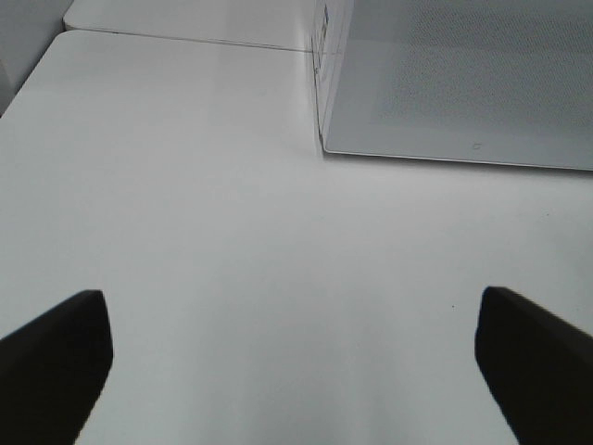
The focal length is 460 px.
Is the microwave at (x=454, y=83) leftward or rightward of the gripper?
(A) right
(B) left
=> A
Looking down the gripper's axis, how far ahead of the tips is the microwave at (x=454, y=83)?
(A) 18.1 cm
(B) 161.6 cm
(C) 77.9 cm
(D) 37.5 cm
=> D
